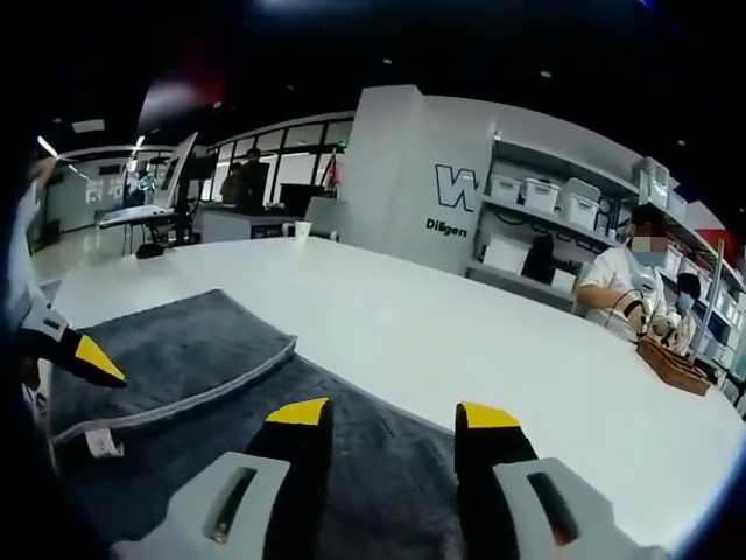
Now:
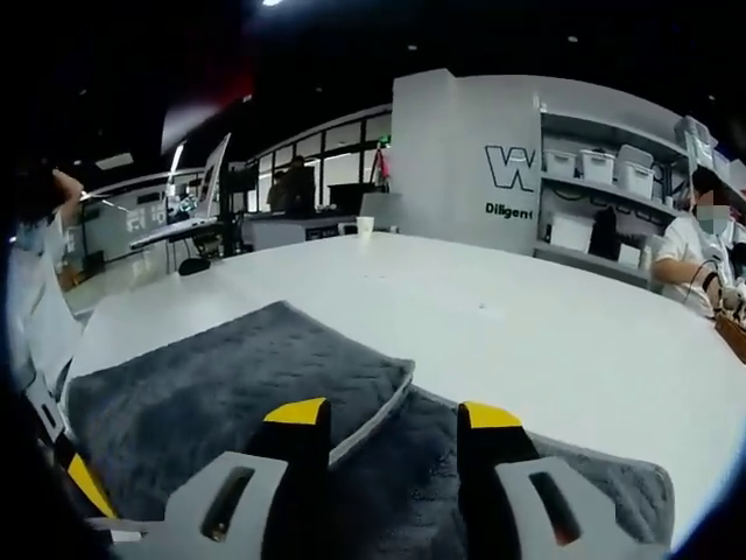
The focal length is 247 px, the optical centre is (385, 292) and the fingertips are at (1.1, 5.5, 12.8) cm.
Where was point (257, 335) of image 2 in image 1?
[199, 311]
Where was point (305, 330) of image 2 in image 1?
[234, 312]
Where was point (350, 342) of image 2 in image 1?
[263, 323]
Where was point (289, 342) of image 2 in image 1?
[221, 319]
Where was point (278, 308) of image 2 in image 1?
[215, 294]
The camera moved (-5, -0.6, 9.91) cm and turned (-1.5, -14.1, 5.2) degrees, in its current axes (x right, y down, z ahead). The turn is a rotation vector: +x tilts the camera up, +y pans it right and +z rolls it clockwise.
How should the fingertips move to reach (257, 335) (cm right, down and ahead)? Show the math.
Same point in image 1: (199, 311)
Lens distortion: too large to triangulate
Depth by eye ≈ 25.2 cm
Right of the camera ≈ -14.7 cm
Down from the camera ≈ 4.9 cm
Offset = (right, down, depth) − fingertips = (-14.7, 4.9, 25.2) − (1.1, 5.5, 12.8) = (-15.8, -0.6, 12.4) cm
Would the fingertips close on that exact spot? no
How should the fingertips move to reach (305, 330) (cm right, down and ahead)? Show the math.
Same point in image 1: (234, 312)
Lens distortion: too large to triangulate
Depth by eye ≈ 26.4 cm
Right of the camera ≈ -8.9 cm
Down from the camera ≈ 4.3 cm
Offset = (right, down, depth) − fingertips = (-8.9, 4.3, 26.4) − (1.1, 5.5, 12.8) = (-10.0, -1.2, 13.6) cm
Would the fingertips close on that exact spot? no
